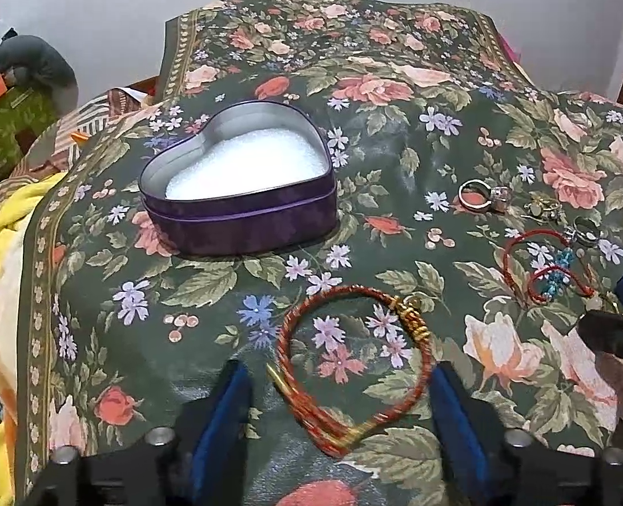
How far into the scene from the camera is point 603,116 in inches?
8.37

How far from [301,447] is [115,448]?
0.073m

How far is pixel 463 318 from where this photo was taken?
5.21 inches

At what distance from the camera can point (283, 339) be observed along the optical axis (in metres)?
0.125

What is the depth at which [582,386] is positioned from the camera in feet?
0.338

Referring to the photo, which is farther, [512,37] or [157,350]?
[512,37]

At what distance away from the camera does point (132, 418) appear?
0.357ft

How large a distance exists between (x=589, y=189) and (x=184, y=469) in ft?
0.875

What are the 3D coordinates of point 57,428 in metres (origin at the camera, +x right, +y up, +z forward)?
(-0.137, -0.087, 0.132)

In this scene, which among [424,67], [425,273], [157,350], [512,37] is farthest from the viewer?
[512,37]

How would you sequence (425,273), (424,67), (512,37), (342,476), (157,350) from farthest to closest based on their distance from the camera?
(512,37) > (424,67) > (425,273) > (157,350) > (342,476)

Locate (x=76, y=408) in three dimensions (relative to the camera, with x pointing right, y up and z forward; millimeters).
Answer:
(-113, -69, 126)

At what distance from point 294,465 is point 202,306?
0.074m

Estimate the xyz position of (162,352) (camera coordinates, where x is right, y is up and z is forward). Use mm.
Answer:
(-59, -38, 125)

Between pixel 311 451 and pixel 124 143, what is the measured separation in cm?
25.7

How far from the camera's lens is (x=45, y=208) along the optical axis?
0.715 ft

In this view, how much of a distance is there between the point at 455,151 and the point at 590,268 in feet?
0.358

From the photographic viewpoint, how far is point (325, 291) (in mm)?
141

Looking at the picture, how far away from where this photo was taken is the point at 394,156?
0.667 ft

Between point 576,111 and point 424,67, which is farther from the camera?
point 424,67

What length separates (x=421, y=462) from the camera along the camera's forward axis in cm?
9.3

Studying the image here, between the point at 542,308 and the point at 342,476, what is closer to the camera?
the point at 342,476
